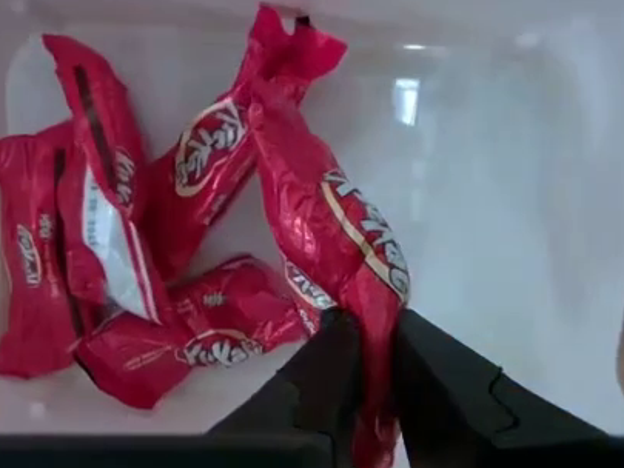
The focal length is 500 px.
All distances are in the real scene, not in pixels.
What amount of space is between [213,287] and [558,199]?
12.0 cm

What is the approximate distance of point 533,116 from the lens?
0.539 feet

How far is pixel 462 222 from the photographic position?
0.558 ft

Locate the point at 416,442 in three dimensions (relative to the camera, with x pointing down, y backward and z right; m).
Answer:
(0.037, -0.086, 0.018)

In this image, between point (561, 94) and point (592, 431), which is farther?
point (561, 94)

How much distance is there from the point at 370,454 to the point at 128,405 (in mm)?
97

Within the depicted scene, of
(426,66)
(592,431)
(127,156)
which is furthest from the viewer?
(426,66)

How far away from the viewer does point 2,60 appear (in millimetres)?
161

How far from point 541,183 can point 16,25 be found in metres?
0.181

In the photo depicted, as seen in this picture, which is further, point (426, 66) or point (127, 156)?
point (426, 66)

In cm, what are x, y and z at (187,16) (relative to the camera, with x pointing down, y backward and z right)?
(-7.0, -16.2, -4.0)

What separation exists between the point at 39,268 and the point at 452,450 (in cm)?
13.4

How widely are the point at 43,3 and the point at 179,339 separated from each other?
0.117 metres

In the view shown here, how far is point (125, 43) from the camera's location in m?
0.162

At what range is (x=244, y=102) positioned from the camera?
13.6cm

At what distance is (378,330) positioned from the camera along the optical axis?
0.314 ft

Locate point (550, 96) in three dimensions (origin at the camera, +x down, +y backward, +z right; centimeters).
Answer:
(-4.6, -16.4, 8.0)

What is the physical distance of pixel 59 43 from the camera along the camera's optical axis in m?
0.143

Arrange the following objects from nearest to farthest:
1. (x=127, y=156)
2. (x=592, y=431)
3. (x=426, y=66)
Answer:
(x=592, y=431) → (x=127, y=156) → (x=426, y=66)

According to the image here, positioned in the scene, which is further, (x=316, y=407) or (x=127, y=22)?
(x=127, y=22)

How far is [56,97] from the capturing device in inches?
6.46

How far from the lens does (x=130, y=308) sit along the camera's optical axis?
147 millimetres

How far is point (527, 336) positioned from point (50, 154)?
168 millimetres
